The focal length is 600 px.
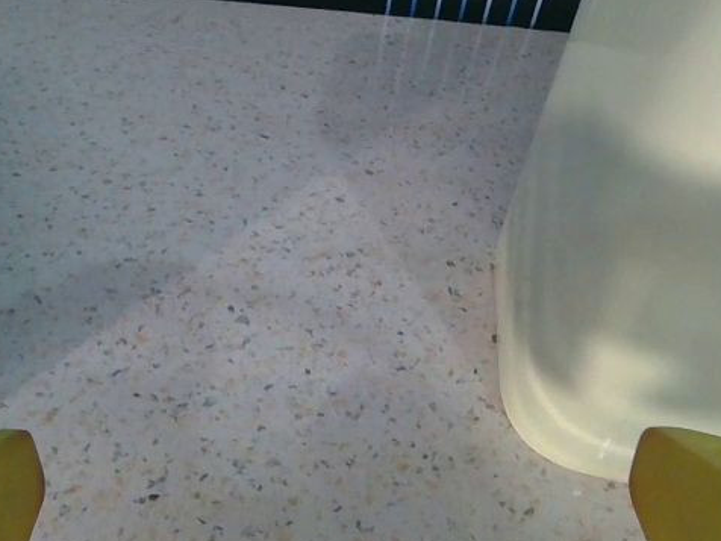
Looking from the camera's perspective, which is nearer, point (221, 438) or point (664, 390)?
point (664, 390)

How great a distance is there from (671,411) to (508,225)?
99 mm

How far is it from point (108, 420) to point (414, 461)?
0.320ft

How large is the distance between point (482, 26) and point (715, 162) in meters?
0.342

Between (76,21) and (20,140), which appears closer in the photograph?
(20,140)

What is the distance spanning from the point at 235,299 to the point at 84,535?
93 mm

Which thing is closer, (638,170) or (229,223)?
(638,170)

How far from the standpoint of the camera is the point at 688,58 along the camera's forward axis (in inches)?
4.43

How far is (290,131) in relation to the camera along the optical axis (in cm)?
30.4

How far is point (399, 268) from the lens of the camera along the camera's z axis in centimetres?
24.7

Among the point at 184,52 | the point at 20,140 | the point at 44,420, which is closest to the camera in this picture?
the point at 44,420

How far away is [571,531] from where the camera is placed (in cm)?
18.3

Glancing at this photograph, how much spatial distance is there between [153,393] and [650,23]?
0.570ft

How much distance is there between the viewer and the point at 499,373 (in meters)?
0.218

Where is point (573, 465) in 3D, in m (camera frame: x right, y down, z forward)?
(0.067, 0.062, 0.194)

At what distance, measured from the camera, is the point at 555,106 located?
0.190m

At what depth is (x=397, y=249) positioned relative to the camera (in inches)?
10.03

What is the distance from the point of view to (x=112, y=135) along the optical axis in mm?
284

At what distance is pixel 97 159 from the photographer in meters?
0.270

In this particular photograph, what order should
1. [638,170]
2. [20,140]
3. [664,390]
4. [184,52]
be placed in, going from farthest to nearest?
[184,52] → [20,140] → [664,390] → [638,170]

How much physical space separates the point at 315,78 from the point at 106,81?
0.388 ft

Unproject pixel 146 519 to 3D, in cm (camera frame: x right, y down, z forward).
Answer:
(-6.1, 7.0, 16.7)

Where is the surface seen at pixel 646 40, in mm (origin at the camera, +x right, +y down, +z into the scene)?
(62, -50, 128)
